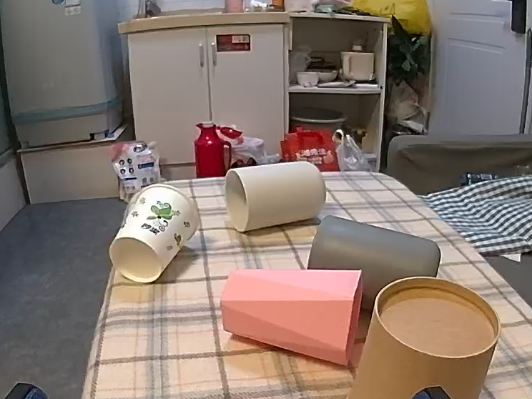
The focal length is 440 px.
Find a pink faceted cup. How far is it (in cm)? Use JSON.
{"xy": [292, 315], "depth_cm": 29.7}
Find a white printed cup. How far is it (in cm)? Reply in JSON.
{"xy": [155, 240], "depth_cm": 39.2}
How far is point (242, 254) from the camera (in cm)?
45.8
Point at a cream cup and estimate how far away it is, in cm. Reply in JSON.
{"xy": [277, 195], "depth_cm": 47.0}
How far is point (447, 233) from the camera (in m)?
0.482
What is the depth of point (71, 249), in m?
1.593
